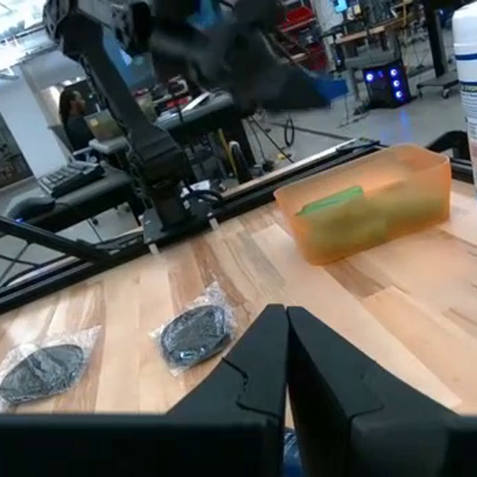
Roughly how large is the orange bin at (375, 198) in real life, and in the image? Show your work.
Real size ≈ 18.1 cm
Edges: (291, 229), (450, 171)
Size in the image = √((450 - 291)² + (229 - 171)²) = 169 px
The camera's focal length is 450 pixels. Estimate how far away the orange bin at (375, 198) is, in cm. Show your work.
Depth = focal length × real size / size in the image = 450 × 18.1 / 169 = 48.2 cm
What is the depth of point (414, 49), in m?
4.411
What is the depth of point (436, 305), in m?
0.372
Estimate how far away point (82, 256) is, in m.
0.733
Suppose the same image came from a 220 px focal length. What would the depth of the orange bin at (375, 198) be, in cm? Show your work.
Depth = focal length × real size / size in the image = 220 × 18.1 / 169 = 23.6 cm
